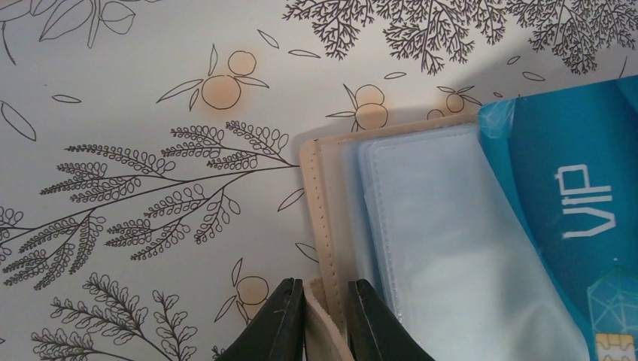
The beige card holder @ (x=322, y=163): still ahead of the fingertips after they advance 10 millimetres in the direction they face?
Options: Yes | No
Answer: Yes
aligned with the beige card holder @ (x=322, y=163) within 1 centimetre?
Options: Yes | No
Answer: No
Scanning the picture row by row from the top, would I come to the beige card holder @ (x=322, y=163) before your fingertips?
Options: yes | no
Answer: yes
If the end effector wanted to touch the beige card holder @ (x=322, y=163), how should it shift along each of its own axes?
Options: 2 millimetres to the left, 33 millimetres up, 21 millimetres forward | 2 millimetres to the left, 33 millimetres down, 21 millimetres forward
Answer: 2 millimetres to the left, 33 millimetres up, 21 millimetres forward
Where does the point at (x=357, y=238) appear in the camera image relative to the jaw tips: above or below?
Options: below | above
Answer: above
